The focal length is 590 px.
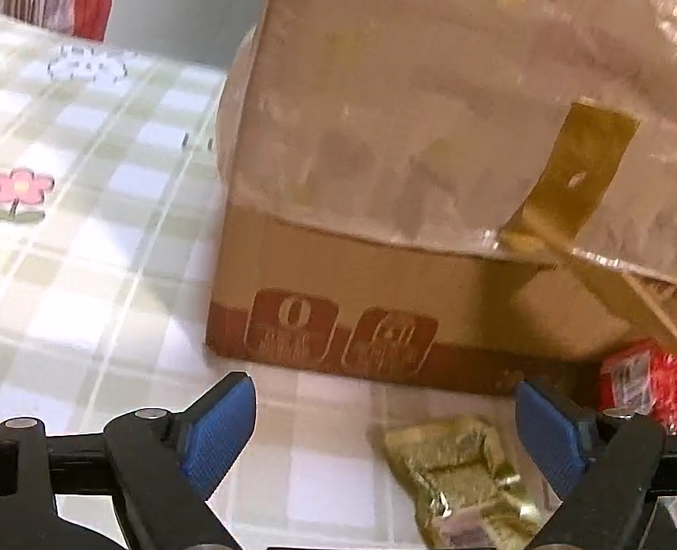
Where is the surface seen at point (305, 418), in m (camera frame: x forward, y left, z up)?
(0.260, 0.015, -0.064)

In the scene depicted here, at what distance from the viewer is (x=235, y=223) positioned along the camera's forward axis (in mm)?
219

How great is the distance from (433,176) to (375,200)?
0.02 metres

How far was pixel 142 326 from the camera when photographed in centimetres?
27.5

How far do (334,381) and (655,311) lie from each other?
5.88 inches

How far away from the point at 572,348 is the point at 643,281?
5.0cm

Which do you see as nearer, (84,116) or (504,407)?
(504,407)

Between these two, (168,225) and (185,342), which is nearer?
(185,342)

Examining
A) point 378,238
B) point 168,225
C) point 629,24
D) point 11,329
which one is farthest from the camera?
point 168,225

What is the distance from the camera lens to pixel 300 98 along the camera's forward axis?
0.18 meters

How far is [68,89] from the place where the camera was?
0.42 metres

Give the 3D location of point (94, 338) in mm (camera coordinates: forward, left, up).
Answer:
(261, 114, -30)

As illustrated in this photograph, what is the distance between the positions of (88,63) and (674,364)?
49.1 cm

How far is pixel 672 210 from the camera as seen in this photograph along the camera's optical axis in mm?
212

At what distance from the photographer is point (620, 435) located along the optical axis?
0.294 feet

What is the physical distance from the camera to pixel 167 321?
28.0 cm

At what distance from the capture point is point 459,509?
23.5cm

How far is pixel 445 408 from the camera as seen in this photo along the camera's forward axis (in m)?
0.28

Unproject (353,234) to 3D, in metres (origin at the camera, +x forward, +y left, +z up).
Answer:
(0.217, -0.006, 0.015)

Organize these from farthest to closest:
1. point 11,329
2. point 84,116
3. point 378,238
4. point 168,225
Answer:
point 84,116, point 168,225, point 11,329, point 378,238

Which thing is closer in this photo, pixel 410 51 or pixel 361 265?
pixel 410 51

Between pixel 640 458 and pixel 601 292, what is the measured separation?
0.14 metres

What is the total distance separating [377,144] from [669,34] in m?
0.11
